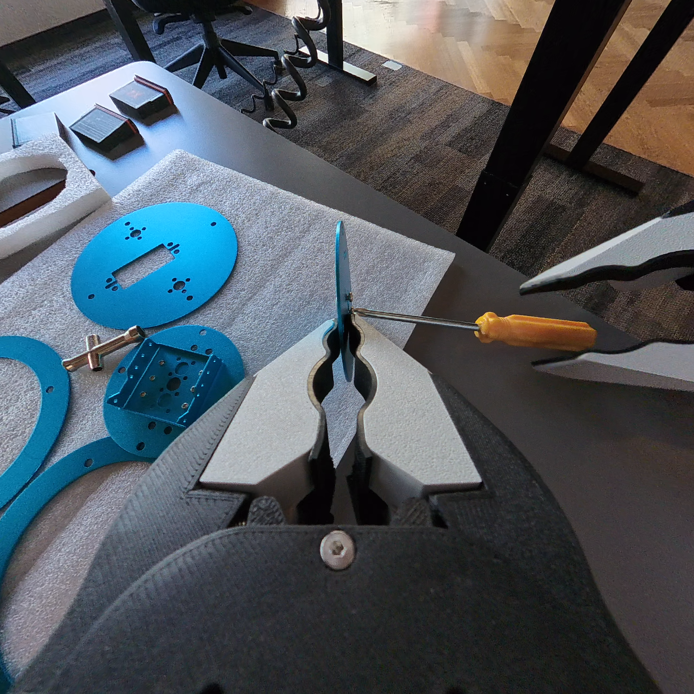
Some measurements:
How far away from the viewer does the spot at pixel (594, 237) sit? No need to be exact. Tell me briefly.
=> Roughly 1.14 m from the viewpoint.
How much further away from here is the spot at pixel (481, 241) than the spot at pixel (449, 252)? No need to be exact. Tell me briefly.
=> Approximately 0.44 m.
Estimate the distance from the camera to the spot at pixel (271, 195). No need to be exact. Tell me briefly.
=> Around 0.25 m.
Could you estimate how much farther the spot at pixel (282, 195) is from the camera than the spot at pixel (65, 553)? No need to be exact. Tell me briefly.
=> 0.11 m behind.
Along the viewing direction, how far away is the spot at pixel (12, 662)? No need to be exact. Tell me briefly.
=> Roughly 0.12 m from the viewpoint.
